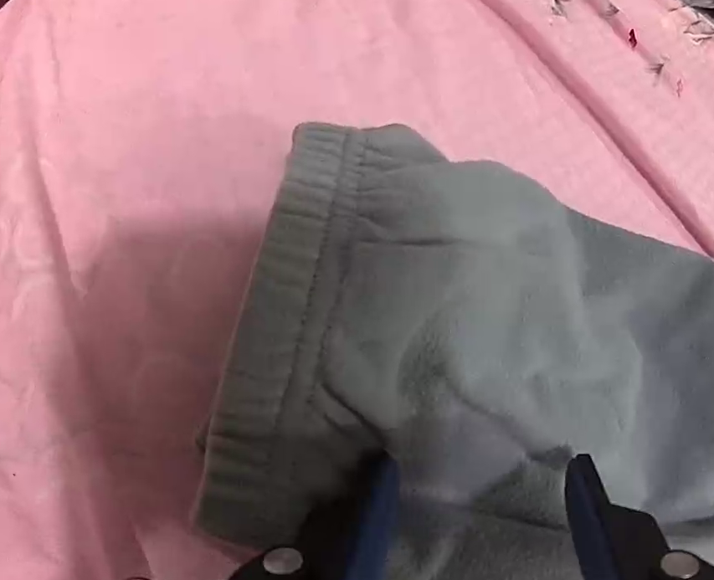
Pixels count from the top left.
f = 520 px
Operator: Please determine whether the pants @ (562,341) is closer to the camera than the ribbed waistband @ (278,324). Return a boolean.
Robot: false
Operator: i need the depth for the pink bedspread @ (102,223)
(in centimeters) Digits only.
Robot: 13.4
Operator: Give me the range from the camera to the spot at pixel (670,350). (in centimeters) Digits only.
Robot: 14.7
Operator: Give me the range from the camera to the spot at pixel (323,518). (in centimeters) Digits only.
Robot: 8.8
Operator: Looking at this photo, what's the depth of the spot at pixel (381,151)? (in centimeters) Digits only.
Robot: 12.3
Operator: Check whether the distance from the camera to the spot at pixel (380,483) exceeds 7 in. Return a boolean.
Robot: false
